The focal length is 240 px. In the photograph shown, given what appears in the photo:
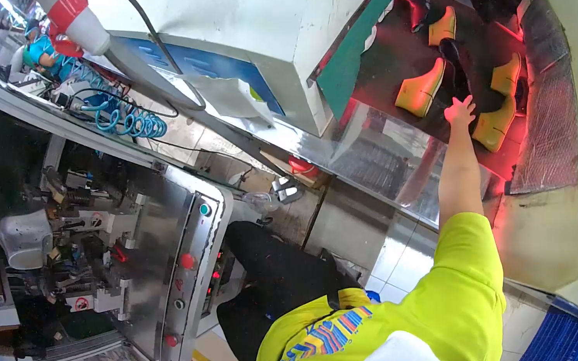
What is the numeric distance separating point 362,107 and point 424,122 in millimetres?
380

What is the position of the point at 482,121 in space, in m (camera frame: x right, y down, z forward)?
(0.594, -0.185, 0.543)

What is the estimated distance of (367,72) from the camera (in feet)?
2.32

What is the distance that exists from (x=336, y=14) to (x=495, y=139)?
1.992ft

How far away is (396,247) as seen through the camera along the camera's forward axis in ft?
4.12

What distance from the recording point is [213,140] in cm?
175.9

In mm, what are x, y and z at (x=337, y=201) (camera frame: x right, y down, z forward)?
(278, 122, 1341)

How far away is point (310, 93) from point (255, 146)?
44.8 centimetres

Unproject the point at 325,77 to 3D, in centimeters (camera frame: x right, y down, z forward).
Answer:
(7.1, -21.3, 45.5)

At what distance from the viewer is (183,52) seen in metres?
0.54

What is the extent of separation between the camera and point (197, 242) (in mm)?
572

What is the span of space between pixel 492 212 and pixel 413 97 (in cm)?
44.3

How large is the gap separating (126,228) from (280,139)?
659mm

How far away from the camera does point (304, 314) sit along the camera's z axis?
44.8 cm

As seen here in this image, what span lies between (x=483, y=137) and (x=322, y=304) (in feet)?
2.16

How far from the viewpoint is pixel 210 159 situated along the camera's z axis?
63.14 inches

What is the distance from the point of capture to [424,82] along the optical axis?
0.60 m

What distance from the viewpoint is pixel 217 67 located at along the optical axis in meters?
0.56
